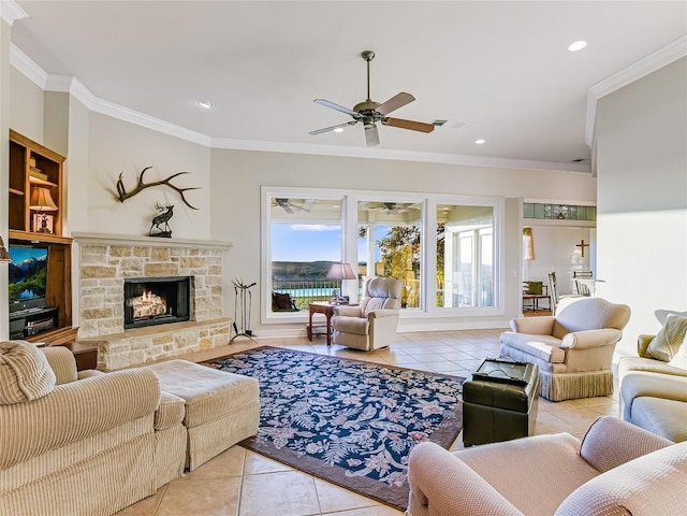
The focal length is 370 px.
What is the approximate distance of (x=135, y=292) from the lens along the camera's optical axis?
16.5 feet

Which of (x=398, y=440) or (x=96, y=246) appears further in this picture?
(x=96, y=246)

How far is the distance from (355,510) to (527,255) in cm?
970

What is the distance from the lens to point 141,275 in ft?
16.0

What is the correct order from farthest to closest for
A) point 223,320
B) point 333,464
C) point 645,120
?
point 223,320 → point 645,120 → point 333,464

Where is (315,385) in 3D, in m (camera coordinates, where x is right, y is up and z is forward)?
(-0.29, -1.30, 3.81)

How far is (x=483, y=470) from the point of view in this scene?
1460 millimetres

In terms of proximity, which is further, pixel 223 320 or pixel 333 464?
pixel 223 320

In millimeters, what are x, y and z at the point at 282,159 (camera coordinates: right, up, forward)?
(-999, 1618, 6160)

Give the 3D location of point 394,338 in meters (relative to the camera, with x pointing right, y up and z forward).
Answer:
(0.75, -1.17, 5.49)

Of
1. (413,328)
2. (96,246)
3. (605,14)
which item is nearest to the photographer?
(605,14)

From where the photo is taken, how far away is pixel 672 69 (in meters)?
3.46

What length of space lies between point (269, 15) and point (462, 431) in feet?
11.5

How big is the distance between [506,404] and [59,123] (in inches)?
196

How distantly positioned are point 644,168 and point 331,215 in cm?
431

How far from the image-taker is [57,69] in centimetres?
381

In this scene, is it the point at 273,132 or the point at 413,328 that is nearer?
the point at 273,132

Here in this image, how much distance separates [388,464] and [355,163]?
5046mm

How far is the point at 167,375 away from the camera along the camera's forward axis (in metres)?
2.68

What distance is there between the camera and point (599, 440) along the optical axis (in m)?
1.53

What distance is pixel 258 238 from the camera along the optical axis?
604cm

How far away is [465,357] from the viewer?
4.98m

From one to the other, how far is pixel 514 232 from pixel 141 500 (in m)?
7.02
